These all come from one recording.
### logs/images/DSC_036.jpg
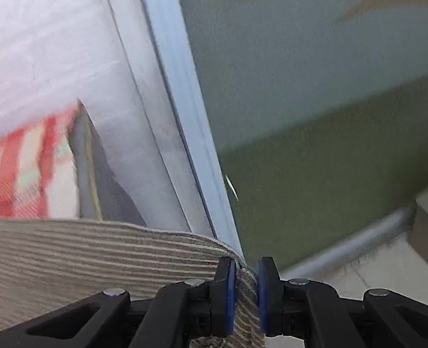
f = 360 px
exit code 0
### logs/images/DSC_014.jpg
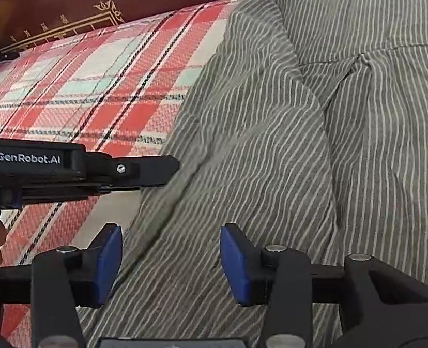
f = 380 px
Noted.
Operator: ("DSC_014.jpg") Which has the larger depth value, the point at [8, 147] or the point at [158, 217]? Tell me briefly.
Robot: The point at [158, 217] is the more distant one.
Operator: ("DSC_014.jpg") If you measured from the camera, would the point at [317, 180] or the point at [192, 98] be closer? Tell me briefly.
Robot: That's the point at [317, 180].
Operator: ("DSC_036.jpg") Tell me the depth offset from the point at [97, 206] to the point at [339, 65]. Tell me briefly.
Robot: It's 274 millimeters farther away.
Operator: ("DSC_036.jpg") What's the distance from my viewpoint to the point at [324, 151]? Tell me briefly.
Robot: Maybe 661 millimeters.
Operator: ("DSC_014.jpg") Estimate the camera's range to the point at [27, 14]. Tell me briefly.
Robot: Close to 657 millimeters.
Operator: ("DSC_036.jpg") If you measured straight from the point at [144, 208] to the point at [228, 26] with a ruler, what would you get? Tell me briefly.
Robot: I'd say 326 millimeters.
